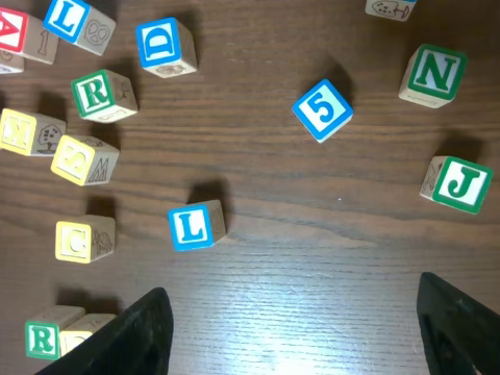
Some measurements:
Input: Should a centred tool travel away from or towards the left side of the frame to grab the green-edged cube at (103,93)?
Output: Towards
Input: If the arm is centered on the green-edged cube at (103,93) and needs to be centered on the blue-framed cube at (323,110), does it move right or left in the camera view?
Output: Right
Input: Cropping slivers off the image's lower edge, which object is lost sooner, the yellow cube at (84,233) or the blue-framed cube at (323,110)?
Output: The yellow cube
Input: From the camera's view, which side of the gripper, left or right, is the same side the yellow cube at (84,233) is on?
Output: Left
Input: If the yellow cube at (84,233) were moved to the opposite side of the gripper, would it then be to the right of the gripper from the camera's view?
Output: Yes
